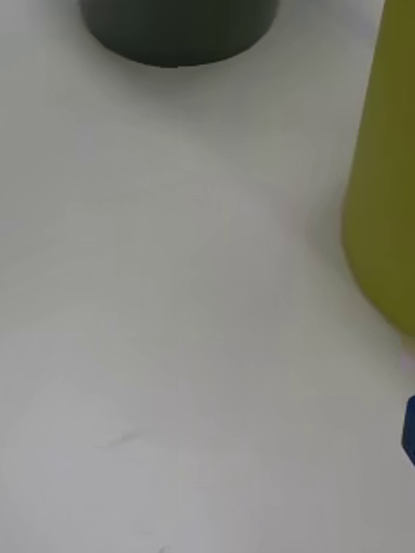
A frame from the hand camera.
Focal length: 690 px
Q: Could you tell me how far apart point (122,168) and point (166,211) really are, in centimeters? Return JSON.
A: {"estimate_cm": 4.5}
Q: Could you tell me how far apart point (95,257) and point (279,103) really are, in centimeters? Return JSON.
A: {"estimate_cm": 17.2}
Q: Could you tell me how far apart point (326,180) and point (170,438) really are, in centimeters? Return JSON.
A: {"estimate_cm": 19.2}
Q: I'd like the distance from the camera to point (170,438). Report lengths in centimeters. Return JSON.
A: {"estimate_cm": 35.4}
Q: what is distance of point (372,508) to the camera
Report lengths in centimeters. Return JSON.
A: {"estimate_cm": 34.3}
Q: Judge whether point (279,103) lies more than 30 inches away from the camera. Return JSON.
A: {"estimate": false}
